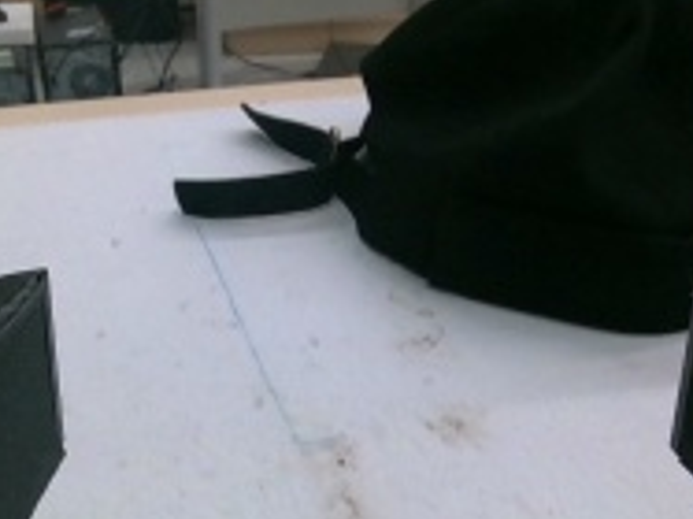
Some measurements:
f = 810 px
**What's the range from the camera to the surface at <339, 183>?**
Roughly 33.6 centimetres.

**Depth-wise, the surface at <550, 261> or the surface at <35, 476>: which comes first?**
The surface at <35, 476>, it seems.

**Between the cap at pixel <617, 113> and the surface at <35, 476>, how far is it?**
Approximately 21.9 centimetres.

**In this image, is the cap at pixel <617, 113> over 20 centimetres away from the camera? True or false?**
True

